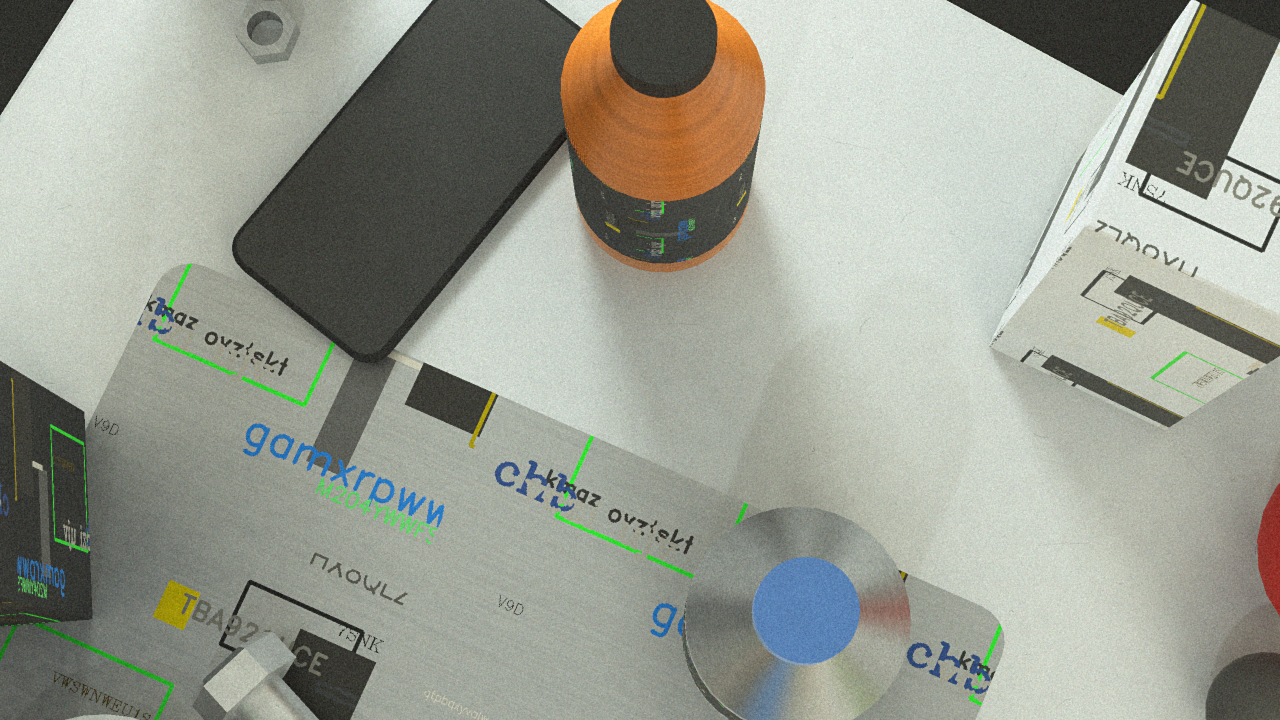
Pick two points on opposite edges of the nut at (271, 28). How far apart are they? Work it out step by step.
Actual size ~ 1.9 cm
Endpoints: (245, 49), (288, 15)
Size in pixels = sqrt((288 - 245)**2 + (49 - 15)**2) = 55 px
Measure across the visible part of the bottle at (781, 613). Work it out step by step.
Actual size ~ 6.7 cm
Endpoints: (684, 613), (909, 613)
Size in pixels = 909 - 684 = 225 px
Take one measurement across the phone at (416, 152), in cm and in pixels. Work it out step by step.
Actual size ~ 6.9 cm
Endpoints: (350, 98), (499, 220)
Size in pixels = sqrt((499 - 350)**2 + (220 - 98)**2) = 193 px
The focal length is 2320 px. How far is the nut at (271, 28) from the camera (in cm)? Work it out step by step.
Depth = focal length * actual size / size in pixels = 2320 * 1.9 / 55 = 80.1 cm
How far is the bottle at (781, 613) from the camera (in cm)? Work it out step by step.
Depth = focal length * actual size / size in pixels = 2320 * 6.7 / 225 = 69.1 cm
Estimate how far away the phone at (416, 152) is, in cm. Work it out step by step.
Depth = focal length * actual size / size in pixels = 2320 * 6.9 / 193 = 82.9 cm
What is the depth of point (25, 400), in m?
0.726
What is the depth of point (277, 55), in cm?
81.8
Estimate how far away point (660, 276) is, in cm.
81.1
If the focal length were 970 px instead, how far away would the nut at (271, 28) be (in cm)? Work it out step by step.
Depth = focal length * actual size / size in pixels = 970 * 1.9 / 55 = 33.5 cm
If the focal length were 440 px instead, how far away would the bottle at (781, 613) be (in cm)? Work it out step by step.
Depth = focal length * actual size / size in pixels = 440 * 6.7 / 225 = 13.1 cm
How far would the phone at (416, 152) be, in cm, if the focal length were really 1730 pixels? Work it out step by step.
Depth = focal length * actual size / size in pixels = 1730 * 6.9 / 193 = 61.8 cm
